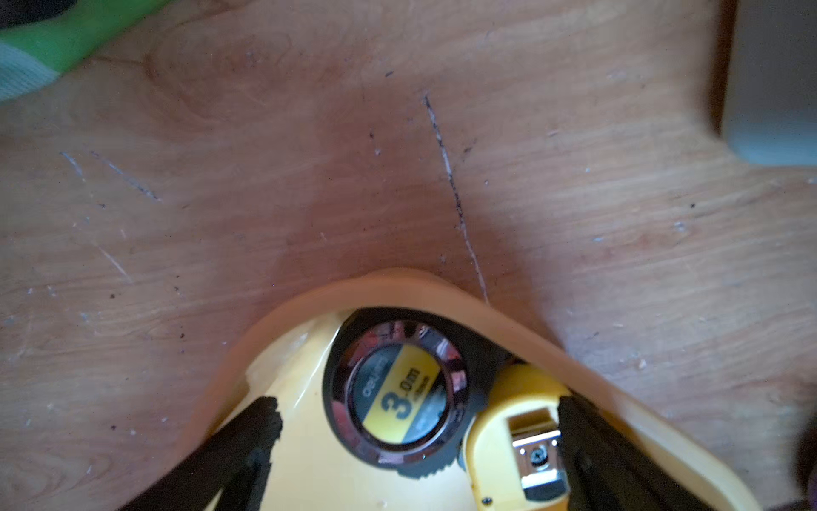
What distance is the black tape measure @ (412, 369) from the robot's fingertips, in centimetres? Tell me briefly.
1.2 centimeters in a straight line.
